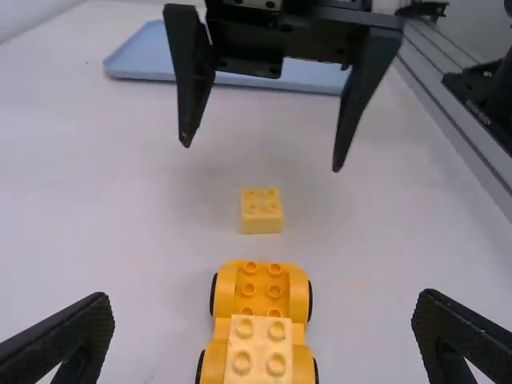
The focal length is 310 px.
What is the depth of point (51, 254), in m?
0.225
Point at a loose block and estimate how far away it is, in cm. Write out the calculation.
Location: (262, 211)
Edges: (262, 187), (262, 234)
Size in pixels = 234 − 187 = 47 px
Actual size ≈ 4.0 cm
Distance from the camera = focal length × actual size / size in pixels = 310 × 4.0 / 47 = 26.4 cm
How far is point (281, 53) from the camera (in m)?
0.217
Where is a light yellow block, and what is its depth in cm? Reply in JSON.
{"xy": [261, 352], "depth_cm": 14.9}
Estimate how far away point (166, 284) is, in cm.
21.5
